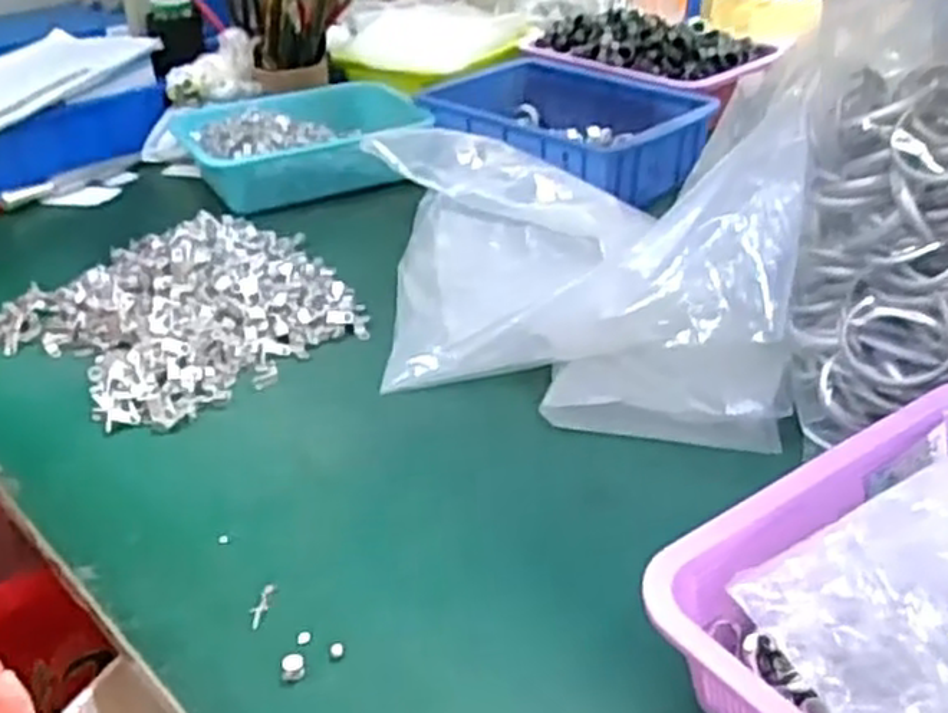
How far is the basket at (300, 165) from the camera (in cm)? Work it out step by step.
Edge pixels: (192, 160), (433, 120)
Actual size ≈ 27.2 cm
Size in pixels = √((433 - 192)² + (160 - 120)²) = 244 px
Focal length ≈ 970 px
Distance from the camera = focal length · actual size / size in pixels = 970 · 27.2 / 244 = 108.1 cm
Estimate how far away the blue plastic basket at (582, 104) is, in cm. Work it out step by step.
Edge pixels: (416, 96), (696, 159)
Actual size ≈ 32.6 cm
Size in pixels = √((696 - 416)² + (159 - 96)²) = 287 px
Distance from the camera = focal length · actual size / size in pixels = 970 · 32.6 / 287 = 110.2 cm
